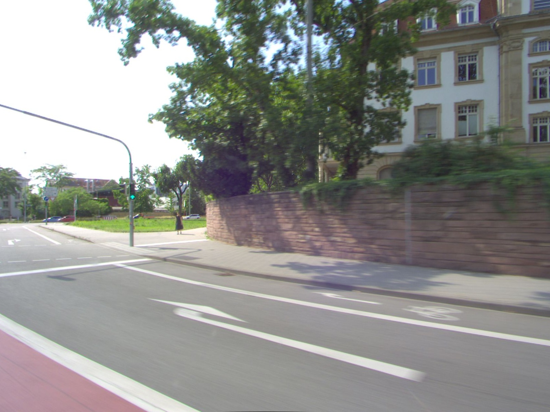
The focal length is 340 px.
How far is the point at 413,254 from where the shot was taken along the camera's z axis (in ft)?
32.4

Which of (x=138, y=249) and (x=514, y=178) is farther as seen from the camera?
(x=138, y=249)

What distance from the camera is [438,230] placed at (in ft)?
31.2

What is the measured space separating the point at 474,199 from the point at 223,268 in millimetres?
7127

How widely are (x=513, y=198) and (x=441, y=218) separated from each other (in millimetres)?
1684

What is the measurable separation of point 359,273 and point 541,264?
4.15 m

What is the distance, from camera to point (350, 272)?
9.17 m

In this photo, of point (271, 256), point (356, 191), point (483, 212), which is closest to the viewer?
point (483, 212)

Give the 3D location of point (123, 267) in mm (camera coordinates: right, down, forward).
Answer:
(-4610, 1795, 10090)

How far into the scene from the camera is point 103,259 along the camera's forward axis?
12.0 m

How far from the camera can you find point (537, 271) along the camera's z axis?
8.21 m

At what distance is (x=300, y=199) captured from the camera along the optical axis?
12.9 metres

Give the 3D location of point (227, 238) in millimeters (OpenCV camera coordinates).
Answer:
(-2562, 1694, 17967)

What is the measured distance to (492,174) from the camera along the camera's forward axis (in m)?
8.78

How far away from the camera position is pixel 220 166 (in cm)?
1625

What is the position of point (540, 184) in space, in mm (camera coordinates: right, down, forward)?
(6269, -489, 8201)

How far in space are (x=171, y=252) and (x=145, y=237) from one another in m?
8.68

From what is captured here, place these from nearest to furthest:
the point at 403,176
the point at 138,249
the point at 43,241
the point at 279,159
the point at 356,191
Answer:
the point at 403,176 → the point at 356,191 → the point at 279,159 → the point at 138,249 → the point at 43,241

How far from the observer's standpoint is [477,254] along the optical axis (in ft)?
29.2

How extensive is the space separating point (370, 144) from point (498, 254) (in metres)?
8.68

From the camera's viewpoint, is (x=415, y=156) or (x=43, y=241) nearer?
(x=415, y=156)

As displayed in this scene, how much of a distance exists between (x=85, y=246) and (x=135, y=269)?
883 centimetres
